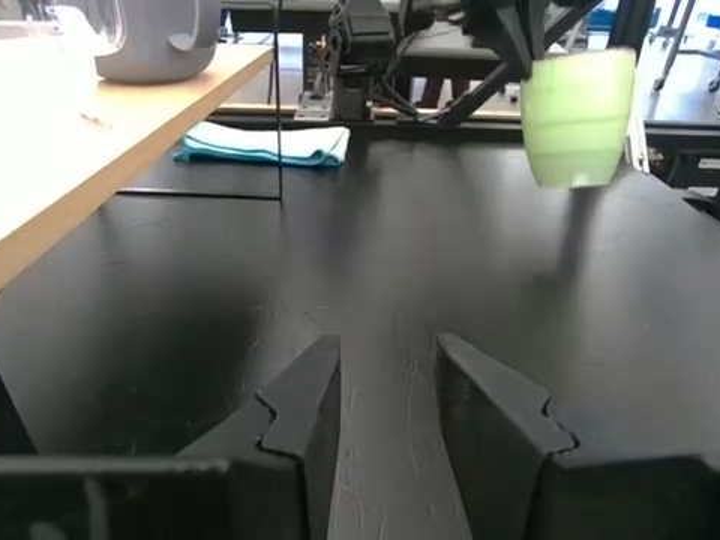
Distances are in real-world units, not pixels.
Q1. Calculate the distance from the spot at <102, 80> to the spot at <482, 315>. Round it.
A1. 0.30 m

Q2. How much farther into the scene does the spot at <176, 245> lie than the spot at <114, 132>? Round it.
A2. 0.23 m

Q3. Report the depth value at the spot at <689, 60>. Round it.
A3. 4.20 m

Q4. How far away does the spot at <611, 75> sit from the point where this was shot? Round it.
A4. 0.38 m

Q5. Checking: how far is the spot at <567, 360> from my camera right now? Round it.
A5. 0.32 m

Q6. the spot at <482, 315> or the spot at <102, 80> nearer to camera
A6. the spot at <102, 80>

Q7. I want to know how far the spot at <114, 132> is from the spot at <611, 75>. Round it.
A7. 0.36 m

